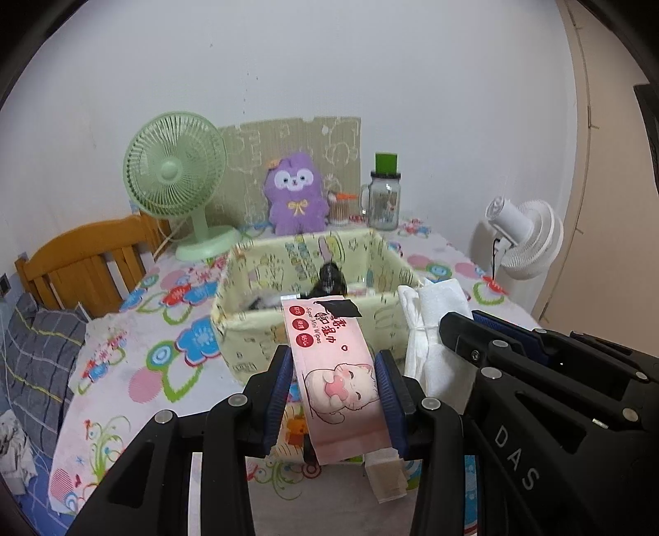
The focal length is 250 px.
Q: Please compare the fabric storage box at (247,330) and the green lid at (386,163) and say which is nearer to the camera.
A) the fabric storage box
B) the green lid
A: A)
Q: Identify whichever of the bench at (124,371) and the pink pack at (336,371) lies farther from the camera.
A) the pink pack
B) the bench
A: B)
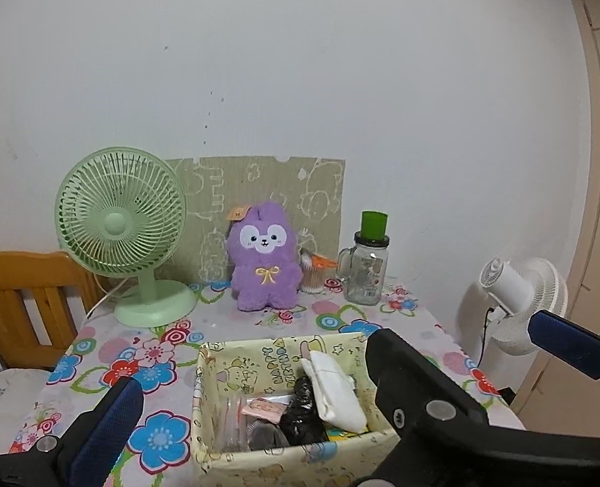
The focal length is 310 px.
Q: Please compare the purple plush at (263,262) and the pale yellow cartoon-print box at (289,466) and say which is nearer to the camera.
A) the pale yellow cartoon-print box
B) the purple plush
A: A)
Q: Identify whichever of the pink packet at (263,408) and the green lid at (375,226) lies farther from the camera.
A) the pink packet
B) the green lid
A: B)
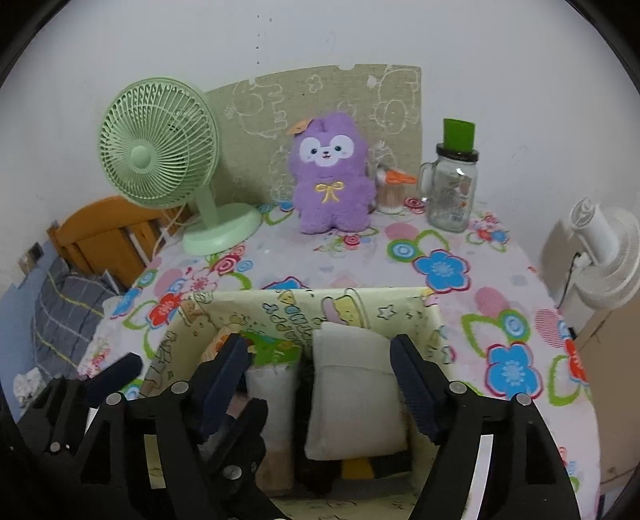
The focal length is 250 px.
Q: Please compare the white folded cloth at (356,400) and the green desk fan at (160,160) and say which is nearer to the camera.
A) the white folded cloth
B) the green desk fan
A: A)
Q: Identify whichever of the yellow cartoon-print storage box at (192,316) and the green lid at (459,136) lies farther from the camera.
A) the yellow cartoon-print storage box
B) the green lid
A: B)
